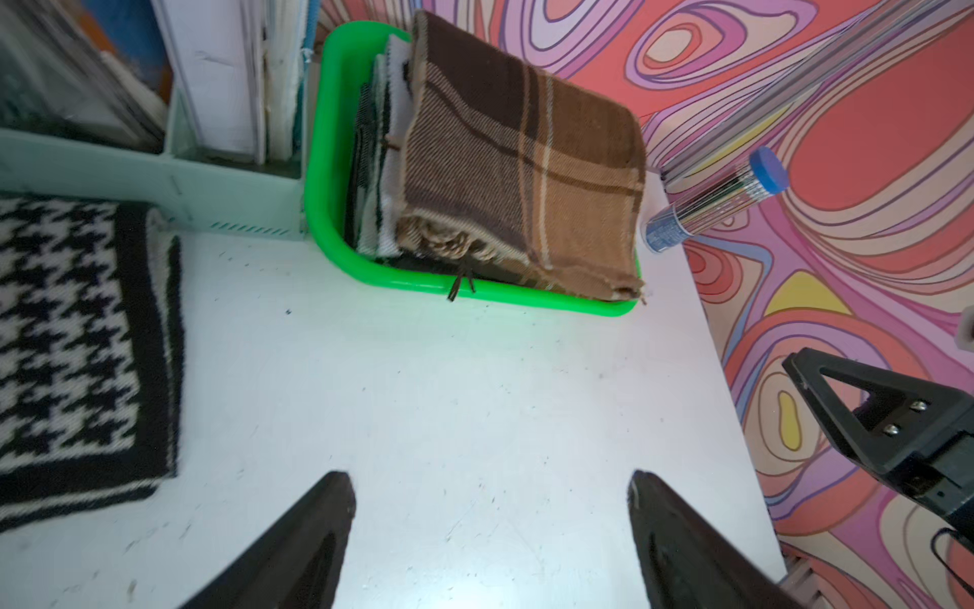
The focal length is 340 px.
How far is the fingertip position from the green basket at column 353, row 45? No need to be exact.
Straight-line range from the fingertips to the green basket at column 353, row 45: 386 millimetres.
How far is the fingertip position from the cloth at column 89, row 259? No need to be exact.
Straight-line range from the fingertips to the cloth at column 89, row 259: 297 millimetres.
